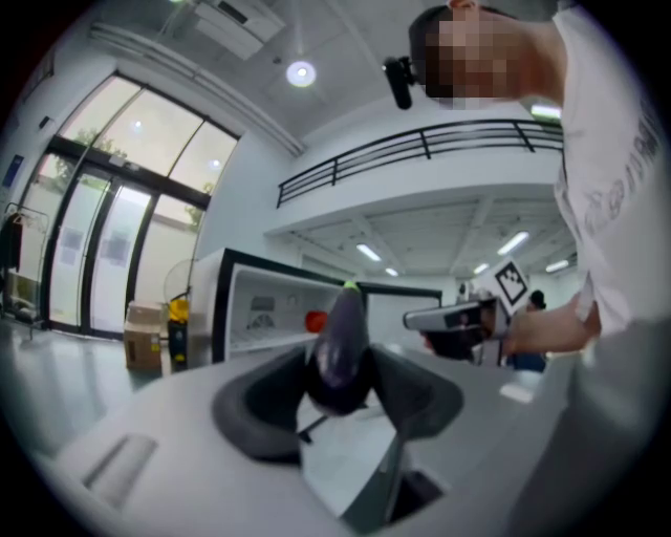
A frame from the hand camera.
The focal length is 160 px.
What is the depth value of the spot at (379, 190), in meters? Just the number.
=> 1.870
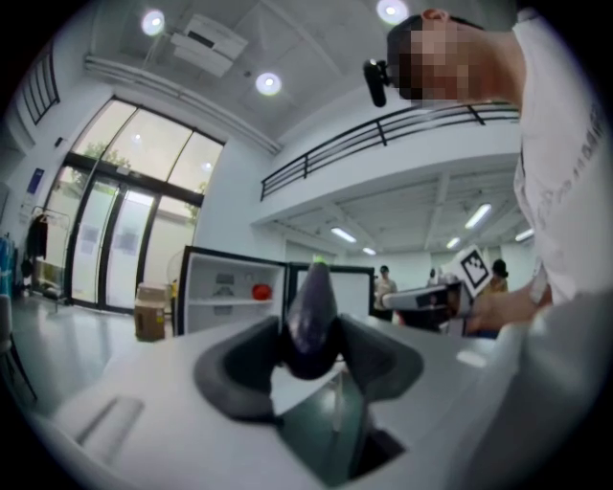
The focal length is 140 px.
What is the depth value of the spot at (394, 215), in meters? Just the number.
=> 2.996
